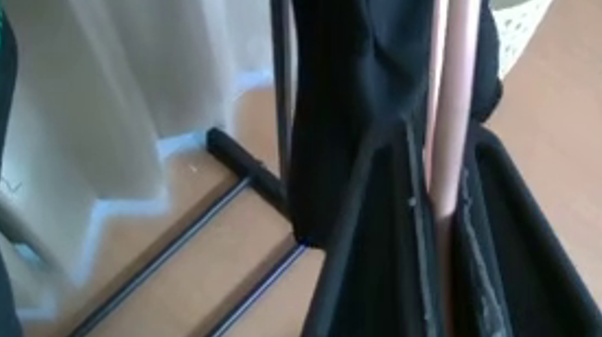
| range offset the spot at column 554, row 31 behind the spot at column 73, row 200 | 0.32 metres. |
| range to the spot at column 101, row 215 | 1.31 metres. |
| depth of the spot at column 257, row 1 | 1.25 metres. |
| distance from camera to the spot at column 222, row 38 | 1.20 metres. |
